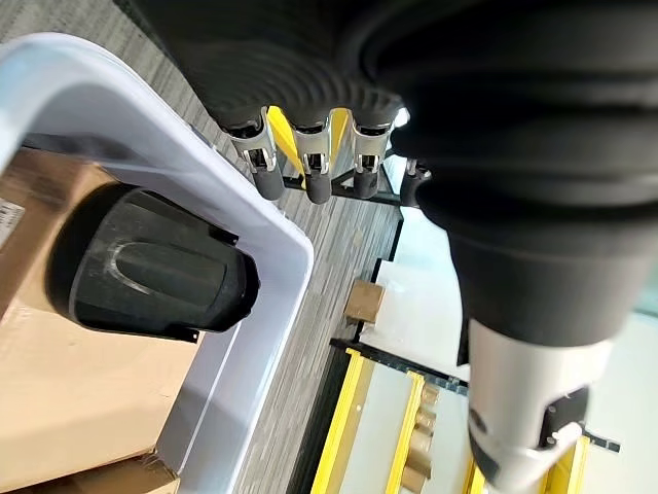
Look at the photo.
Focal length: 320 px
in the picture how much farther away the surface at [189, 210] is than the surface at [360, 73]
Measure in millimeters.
296 mm

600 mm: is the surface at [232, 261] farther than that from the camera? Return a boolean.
False

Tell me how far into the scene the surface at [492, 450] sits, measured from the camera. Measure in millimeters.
78 mm

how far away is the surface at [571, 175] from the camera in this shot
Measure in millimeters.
47 mm

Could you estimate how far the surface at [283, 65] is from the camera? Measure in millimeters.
73 mm

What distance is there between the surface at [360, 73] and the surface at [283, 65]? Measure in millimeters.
19 mm

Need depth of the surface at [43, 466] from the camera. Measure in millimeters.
298 mm

